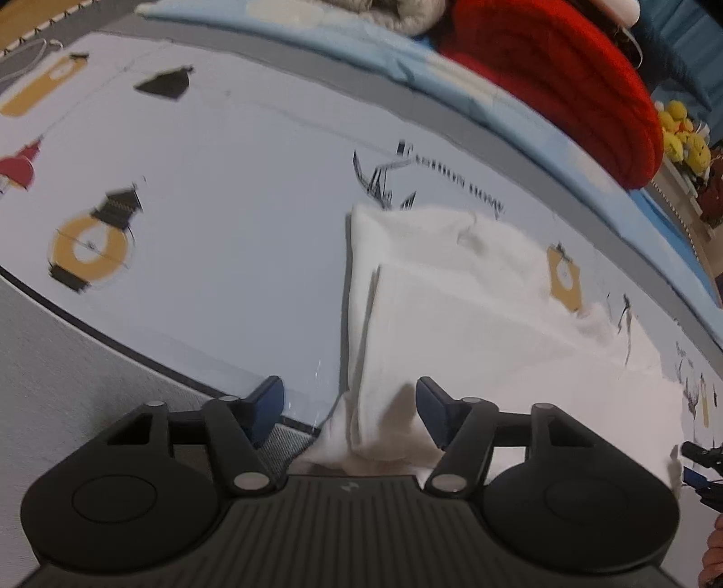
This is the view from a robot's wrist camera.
Relative to the camera, the point at (113, 343) sits at a depth of 15 cm.
The Euclidean distance from the point at (270, 88) to the point at (612, 112) measures 62 cm.
A string stretched from the point at (211, 162) to the point at (590, 99) would measure 65 cm.
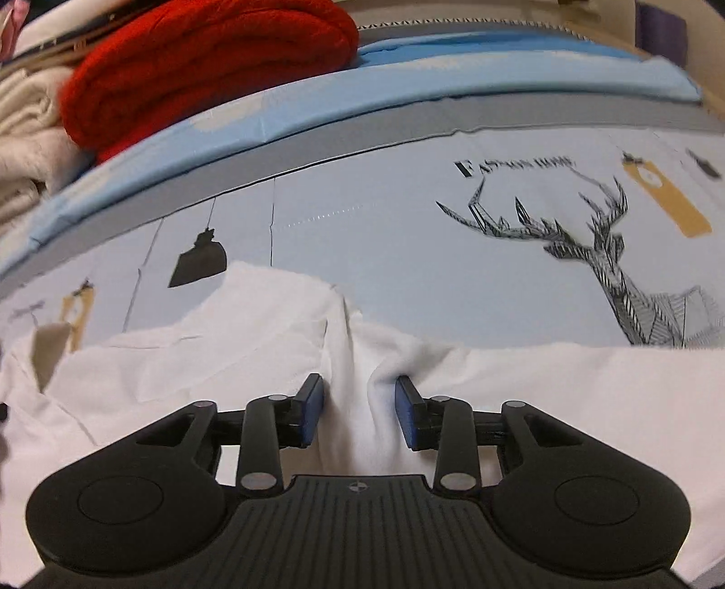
Relative to the camera, the point at (200, 161) sits at a depth of 38 cm.
The Euclidean distance from the point at (200, 161) to the point at (334, 403) measures 39 cm.
A string stretched from the point at (221, 198) to the point at (481, 306) would measure 27 cm.
